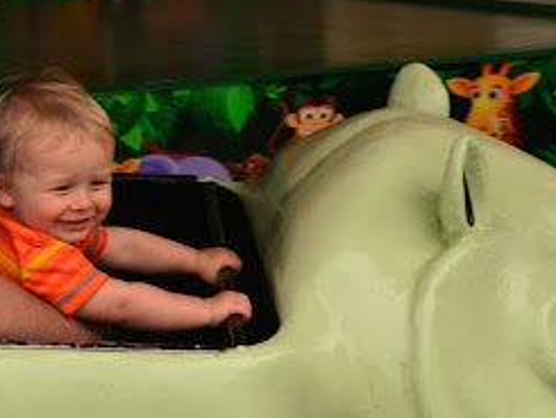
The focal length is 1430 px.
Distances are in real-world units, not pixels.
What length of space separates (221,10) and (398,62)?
66 cm

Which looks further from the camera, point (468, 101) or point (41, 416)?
point (468, 101)

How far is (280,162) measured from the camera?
1387 mm

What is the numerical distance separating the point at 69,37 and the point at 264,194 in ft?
3.59

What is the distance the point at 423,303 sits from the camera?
1089mm

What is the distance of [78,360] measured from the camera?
3.33ft

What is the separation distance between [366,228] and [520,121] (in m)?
1.09

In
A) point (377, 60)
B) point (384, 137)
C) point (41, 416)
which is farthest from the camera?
point (377, 60)

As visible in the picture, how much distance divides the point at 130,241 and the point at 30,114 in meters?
0.19

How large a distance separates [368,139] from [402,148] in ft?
0.15

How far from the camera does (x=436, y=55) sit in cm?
213

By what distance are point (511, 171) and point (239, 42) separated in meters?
1.18

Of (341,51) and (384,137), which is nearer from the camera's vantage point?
(384,137)

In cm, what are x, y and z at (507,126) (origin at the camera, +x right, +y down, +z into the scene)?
(34, -12, 217)

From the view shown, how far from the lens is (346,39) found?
2.33 m

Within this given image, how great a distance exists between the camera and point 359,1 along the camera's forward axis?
283cm

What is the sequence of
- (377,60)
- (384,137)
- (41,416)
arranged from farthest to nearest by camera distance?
(377,60), (384,137), (41,416)

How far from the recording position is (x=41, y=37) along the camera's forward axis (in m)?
2.40

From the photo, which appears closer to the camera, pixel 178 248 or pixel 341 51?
pixel 178 248

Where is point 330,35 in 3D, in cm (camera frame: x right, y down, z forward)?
(8, -28, 237)

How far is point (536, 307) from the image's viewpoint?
1105 mm

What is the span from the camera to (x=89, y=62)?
7.00ft

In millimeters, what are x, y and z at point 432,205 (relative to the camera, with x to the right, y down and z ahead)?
(122, -2, 1156)
